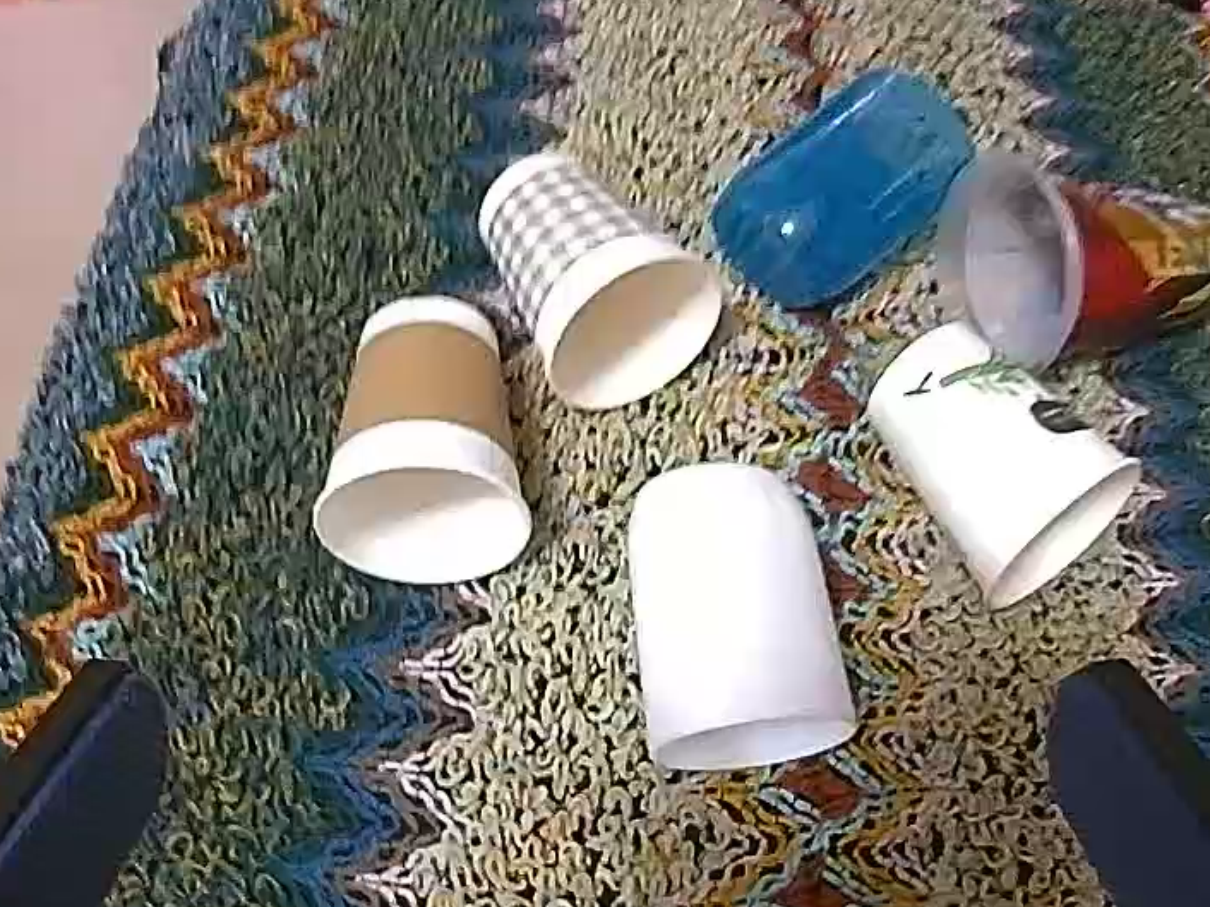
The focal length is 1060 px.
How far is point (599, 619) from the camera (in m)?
0.36
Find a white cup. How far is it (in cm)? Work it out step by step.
Pixel: (732, 611)
Edge pixels: (637, 628), (830, 602)
Apparent size = sqrt((830 - 637)^2 + (628 - 602)^2) = 195 px
True size: about 5.9 cm
Depth = focal length * true size / apparent size = 1060 * 5.9 / 195 = 32.1 cm
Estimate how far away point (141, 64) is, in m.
1.50
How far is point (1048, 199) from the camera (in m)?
0.35
